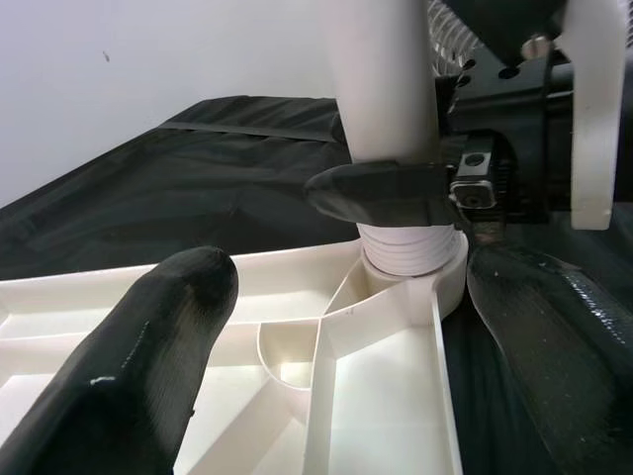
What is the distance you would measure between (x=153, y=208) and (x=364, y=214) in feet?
0.891

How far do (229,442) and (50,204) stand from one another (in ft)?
1.296

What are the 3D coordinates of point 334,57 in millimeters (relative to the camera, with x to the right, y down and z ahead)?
(6, -68, 154)

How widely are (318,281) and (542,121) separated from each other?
148mm

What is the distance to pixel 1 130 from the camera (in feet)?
1.474

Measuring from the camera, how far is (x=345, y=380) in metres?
0.189

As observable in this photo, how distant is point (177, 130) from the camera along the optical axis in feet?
1.779

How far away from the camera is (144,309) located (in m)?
0.067

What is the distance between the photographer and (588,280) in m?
0.068

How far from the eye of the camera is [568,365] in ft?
0.209

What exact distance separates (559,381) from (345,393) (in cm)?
13.1

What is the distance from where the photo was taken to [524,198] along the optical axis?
13.8 centimetres

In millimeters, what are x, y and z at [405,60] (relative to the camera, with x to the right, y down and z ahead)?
(31, -63, 144)

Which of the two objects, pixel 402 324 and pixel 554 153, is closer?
pixel 554 153

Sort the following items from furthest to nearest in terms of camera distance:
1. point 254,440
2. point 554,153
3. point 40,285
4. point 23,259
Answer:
1. point 23,259
2. point 40,285
3. point 254,440
4. point 554,153

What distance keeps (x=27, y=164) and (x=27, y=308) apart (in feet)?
0.906

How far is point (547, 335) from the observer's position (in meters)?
0.068

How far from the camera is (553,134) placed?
4.82 inches

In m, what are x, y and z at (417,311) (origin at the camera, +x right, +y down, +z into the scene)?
(0.050, 0.038, 0.201)

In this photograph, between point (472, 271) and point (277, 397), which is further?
point (277, 397)

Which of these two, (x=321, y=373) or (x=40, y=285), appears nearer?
(x=321, y=373)

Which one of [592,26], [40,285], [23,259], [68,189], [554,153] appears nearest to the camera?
[592,26]

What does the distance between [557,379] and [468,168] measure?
0.078m
